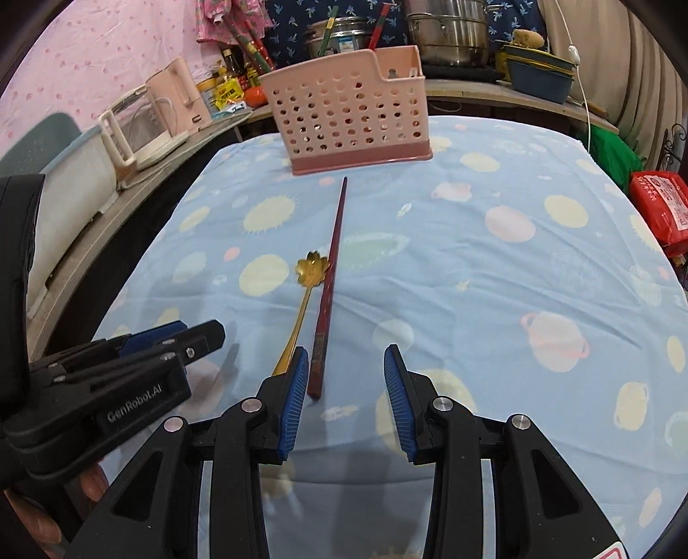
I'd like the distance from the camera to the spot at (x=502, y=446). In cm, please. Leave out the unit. 6.2
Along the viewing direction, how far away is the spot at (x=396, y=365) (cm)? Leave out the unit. 10.3
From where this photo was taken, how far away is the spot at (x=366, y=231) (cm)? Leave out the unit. 22.2
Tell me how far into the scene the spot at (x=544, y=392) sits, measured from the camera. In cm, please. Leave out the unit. 11.0
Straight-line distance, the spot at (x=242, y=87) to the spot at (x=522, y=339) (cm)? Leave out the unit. 111.8
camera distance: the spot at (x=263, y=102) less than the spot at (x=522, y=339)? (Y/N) N
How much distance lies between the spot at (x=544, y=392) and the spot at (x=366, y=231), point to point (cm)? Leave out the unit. 18.0
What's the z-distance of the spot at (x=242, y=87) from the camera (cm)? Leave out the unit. 74.1
